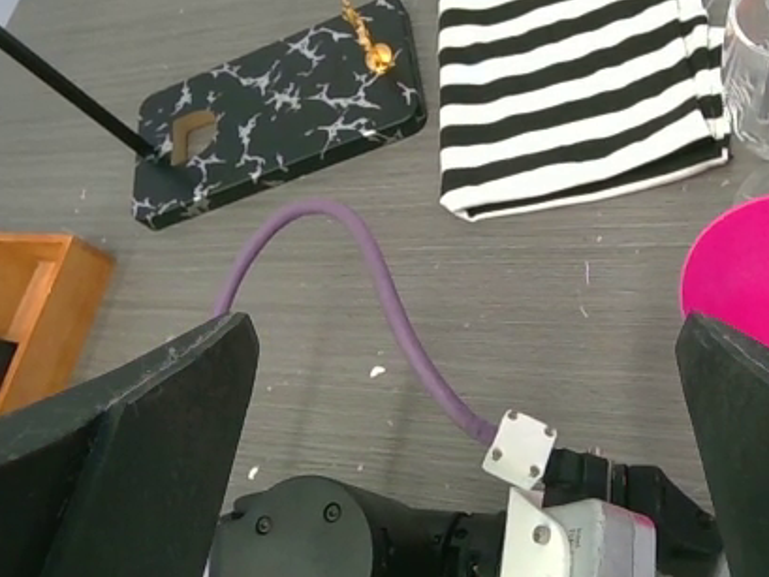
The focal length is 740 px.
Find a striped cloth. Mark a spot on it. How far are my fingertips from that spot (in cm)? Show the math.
Where the fingertips would meet: pixel (464, 332), depth ≈ 14.9 cm
Striped cloth: pixel (580, 46), depth ≈ 54.3 cm
Forward = object depth − fingertip depth = 54.3 − 14.9 = 39.4 cm
Right of the fingertips ≈ 7.9 cm
Down from the fingertips ≈ -16.3 cm
Total distance = √(forward² + right² + down²) = √(39.4² + 7.9² + (-16.3)²) = 43.4 cm
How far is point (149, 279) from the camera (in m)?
0.60
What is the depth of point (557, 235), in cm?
49.1
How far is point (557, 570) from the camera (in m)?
0.22
